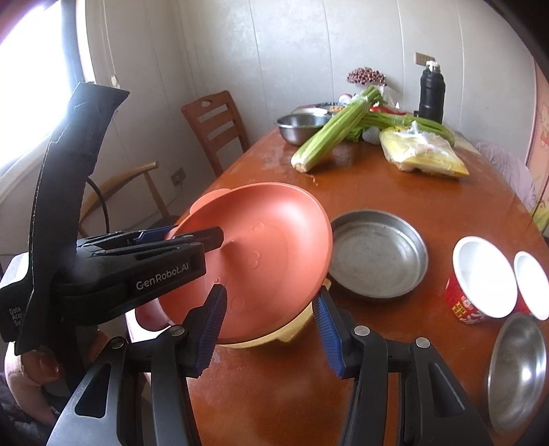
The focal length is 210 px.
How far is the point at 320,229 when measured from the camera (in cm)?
14.6

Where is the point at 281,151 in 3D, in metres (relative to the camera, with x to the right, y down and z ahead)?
(0.027, -0.213, 0.509)

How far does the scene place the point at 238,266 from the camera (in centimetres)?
16.8

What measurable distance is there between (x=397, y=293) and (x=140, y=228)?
41.70 inches

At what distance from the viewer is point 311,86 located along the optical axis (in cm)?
93.1

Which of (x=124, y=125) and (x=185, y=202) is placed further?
(x=185, y=202)

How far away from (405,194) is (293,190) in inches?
10.60

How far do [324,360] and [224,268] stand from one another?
4.86 inches

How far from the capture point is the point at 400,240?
0.244m

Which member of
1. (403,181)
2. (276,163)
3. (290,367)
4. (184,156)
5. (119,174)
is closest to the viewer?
(290,367)

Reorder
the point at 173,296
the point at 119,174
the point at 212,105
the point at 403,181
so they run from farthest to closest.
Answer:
the point at 212,105 → the point at 119,174 → the point at 403,181 → the point at 173,296

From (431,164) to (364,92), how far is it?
290 millimetres

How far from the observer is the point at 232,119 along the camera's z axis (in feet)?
3.682

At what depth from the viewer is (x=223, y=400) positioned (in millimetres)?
146

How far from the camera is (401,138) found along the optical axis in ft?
1.248

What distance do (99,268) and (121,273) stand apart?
11 millimetres

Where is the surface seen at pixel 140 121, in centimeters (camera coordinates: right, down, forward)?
(-65.3, -57.0, 80.3)

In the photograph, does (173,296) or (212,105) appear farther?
(212,105)

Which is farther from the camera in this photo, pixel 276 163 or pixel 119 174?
pixel 119 174

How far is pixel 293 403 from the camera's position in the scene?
0.139 m

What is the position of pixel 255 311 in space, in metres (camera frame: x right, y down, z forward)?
(-0.010, 0.051, 0.135)

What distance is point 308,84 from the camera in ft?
3.035

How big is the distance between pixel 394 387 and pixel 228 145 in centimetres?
143.9
